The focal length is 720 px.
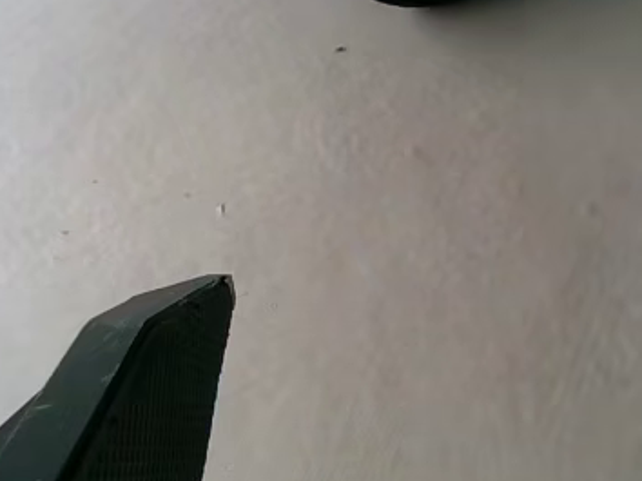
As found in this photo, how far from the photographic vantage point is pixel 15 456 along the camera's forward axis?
0.064 meters

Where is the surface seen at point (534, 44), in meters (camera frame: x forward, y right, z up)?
(0.205, 0.062, 0.057)

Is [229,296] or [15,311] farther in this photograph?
[15,311]

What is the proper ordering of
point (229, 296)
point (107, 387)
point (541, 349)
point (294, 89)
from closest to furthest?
point (107, 387), point (229, 296), point (541, 349), point (294, 89)

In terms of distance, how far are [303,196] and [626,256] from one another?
0.271 ft

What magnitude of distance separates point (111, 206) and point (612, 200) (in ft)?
0.422

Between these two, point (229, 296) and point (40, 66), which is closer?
point (229, 296)

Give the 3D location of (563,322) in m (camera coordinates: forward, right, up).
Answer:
(0.163, 0.057, -0.019)

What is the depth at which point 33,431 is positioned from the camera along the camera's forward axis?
6.5 cm

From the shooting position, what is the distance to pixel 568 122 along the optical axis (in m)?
0.191

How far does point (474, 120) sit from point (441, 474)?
0.095m

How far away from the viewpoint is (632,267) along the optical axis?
0.167m

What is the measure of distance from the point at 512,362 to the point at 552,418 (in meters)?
0.015

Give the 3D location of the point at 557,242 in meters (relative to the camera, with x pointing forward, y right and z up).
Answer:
(0.173, 0.059, 0.000)

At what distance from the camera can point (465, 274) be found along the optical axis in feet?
0.563

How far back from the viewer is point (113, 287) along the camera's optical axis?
0.592ft

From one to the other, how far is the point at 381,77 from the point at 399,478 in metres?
0.111

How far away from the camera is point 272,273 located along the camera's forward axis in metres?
0.177

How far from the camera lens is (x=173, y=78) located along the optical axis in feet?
0.693

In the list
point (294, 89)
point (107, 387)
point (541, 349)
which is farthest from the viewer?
point (294, 89)

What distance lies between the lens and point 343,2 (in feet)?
0.721

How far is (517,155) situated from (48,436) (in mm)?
149

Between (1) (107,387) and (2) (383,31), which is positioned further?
(2) (383,31)
